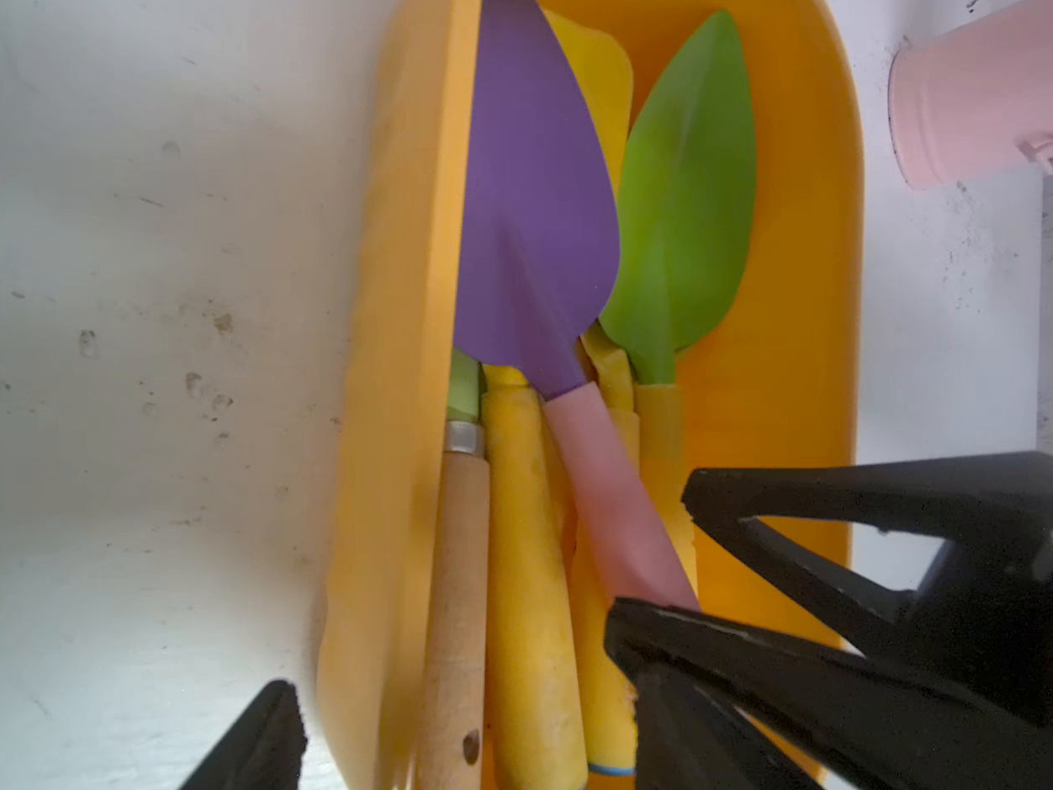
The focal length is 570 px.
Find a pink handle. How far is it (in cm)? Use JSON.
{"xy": [638, 566], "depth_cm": 15.4}
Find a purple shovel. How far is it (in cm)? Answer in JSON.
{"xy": [537, 272], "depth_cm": 16.1}
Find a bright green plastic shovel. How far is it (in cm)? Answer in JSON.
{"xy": [689, 149], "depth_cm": 18.9}
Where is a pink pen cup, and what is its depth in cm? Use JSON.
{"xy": [1042, 82], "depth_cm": 32.0}
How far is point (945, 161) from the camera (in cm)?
37.3
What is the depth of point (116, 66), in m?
0.124
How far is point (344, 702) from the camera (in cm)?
12.2
